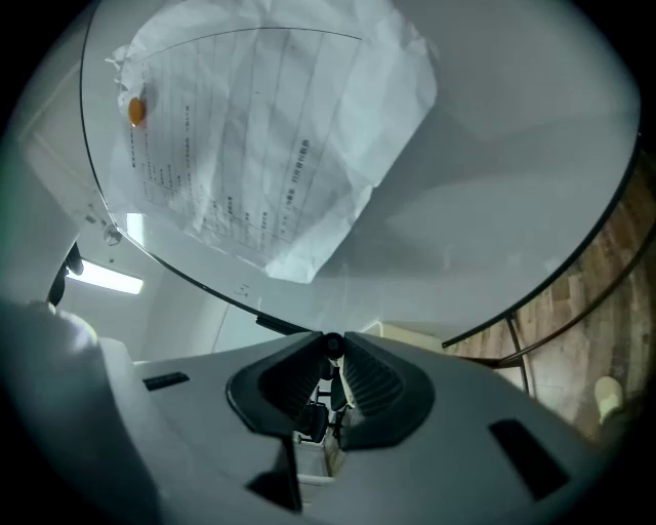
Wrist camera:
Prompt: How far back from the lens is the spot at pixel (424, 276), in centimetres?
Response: 11.1

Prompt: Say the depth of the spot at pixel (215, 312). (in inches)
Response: 83.0

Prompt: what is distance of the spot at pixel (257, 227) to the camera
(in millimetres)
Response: 114

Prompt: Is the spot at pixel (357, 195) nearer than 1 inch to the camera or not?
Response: No.

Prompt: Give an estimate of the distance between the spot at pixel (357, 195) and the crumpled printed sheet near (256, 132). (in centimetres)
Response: 6.6

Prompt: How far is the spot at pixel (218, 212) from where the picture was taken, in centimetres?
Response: 11.3

